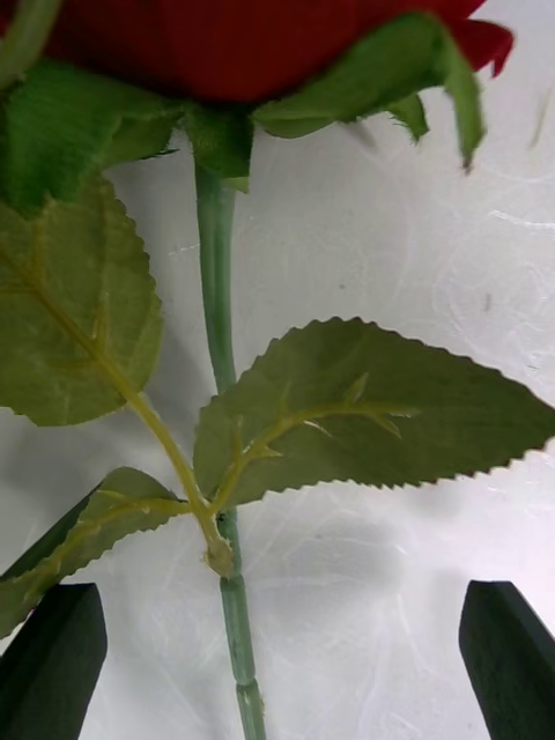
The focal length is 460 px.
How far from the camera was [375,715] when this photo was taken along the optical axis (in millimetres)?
126

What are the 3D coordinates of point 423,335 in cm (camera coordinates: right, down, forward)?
(3.4, -0.8, 10.3)

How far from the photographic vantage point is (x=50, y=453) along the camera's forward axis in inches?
4.11

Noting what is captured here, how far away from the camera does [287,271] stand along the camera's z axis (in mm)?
98

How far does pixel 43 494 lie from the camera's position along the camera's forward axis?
0.349 ft

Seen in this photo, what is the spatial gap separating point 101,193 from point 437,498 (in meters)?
0.10

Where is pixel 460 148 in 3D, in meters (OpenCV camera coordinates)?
(0.039, -0.046, 0.093)

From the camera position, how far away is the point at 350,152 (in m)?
0.09

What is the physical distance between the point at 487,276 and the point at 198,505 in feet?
0.28

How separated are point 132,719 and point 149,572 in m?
0.05

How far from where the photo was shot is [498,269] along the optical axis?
0.328ft

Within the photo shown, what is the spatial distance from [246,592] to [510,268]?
0.330 ft

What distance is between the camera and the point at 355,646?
0.12 meters

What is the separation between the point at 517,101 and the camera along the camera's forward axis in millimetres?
92

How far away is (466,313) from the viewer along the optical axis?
102mm

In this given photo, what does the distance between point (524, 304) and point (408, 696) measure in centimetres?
11.0

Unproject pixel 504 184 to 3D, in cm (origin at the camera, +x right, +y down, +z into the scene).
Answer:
(5.0, -4.0, 9.6)

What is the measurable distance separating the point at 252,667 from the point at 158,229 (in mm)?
115
